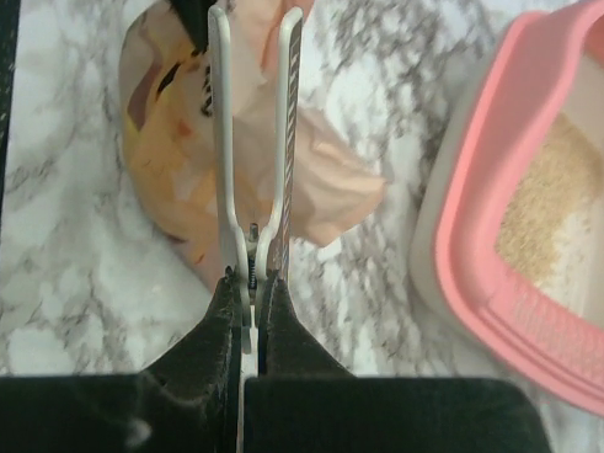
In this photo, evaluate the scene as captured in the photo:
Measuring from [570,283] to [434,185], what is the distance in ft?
0.73

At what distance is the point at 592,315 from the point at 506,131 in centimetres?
26.4

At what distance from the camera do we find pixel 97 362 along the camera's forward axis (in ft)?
1.10

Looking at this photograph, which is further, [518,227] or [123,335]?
[518,227]

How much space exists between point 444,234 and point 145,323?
0.24 m

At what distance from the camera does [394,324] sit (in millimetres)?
448

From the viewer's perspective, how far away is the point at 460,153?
41.7 centimetres

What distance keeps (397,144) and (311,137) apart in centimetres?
28.3

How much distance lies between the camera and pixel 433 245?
0.39 m

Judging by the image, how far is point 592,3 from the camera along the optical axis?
429 mm

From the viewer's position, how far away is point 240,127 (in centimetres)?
21.4

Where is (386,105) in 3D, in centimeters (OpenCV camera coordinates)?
(8.8, -12.6, 50.6)

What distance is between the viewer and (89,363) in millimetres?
332

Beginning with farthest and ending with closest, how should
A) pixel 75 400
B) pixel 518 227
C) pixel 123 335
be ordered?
1. pixel 518 227
2. pixel 123 335
3. pixel 75 400

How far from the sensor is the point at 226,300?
4.72 inches

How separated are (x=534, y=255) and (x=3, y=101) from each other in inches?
20.60

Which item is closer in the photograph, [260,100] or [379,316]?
[260,100]

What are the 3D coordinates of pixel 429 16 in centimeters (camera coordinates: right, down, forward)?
(14.8, -24.4, 56.6)

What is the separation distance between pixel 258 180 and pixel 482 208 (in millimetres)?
241

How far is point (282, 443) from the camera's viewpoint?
0.03 metres

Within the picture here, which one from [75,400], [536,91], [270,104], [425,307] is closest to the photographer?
[75,400]

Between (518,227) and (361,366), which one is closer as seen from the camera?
(361,366)

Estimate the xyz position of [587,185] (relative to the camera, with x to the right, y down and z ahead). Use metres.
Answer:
(0.352, -0.051, 0.609)
